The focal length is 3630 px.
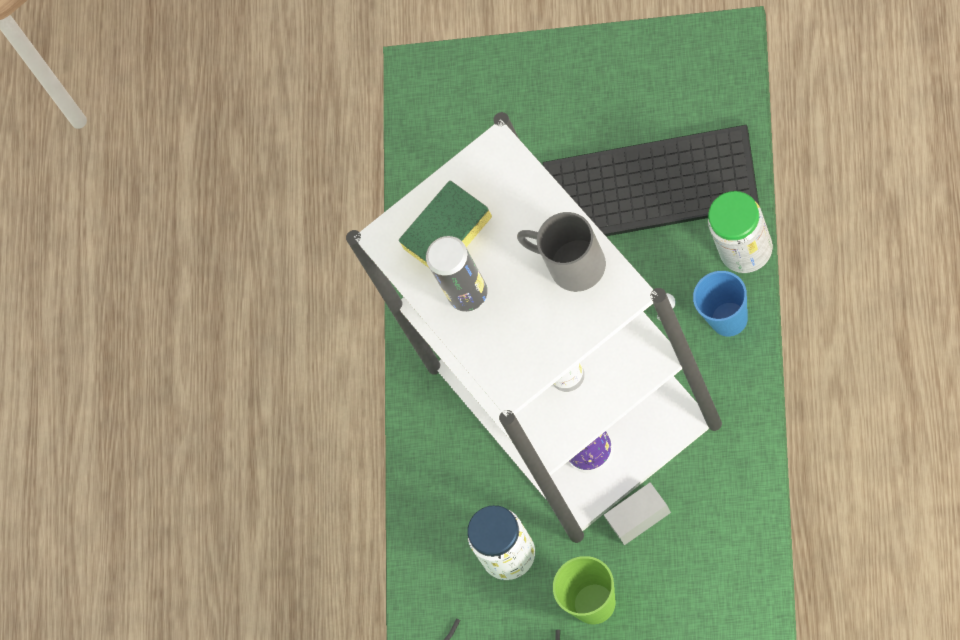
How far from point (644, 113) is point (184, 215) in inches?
48.69

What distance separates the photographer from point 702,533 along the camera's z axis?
500.8 centimetres

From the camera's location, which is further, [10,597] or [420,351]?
[10,597]

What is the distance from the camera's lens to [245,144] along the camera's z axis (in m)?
6.26

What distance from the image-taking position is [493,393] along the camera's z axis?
4.62m

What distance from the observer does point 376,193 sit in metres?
6.18

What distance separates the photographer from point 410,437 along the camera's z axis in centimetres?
515.1

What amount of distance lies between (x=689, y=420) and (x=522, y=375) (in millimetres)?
509

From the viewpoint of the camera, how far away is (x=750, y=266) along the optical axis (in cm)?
511.0

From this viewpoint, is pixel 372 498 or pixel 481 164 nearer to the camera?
pixel 481 164

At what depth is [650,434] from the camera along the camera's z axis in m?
5.07

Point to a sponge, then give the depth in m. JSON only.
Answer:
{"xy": [445, 221], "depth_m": 4.687}

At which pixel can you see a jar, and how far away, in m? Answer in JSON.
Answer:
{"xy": [500, 542], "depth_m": 4.941}

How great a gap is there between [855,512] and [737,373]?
78.4cm

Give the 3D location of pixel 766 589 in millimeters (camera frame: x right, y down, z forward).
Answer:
(392, 368, 4959)

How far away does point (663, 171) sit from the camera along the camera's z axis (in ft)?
17.07

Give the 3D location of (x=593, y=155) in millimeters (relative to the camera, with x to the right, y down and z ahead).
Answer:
(164, -238, 5237)

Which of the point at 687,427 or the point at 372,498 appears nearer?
the point at 687,427

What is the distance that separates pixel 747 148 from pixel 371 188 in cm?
114.4
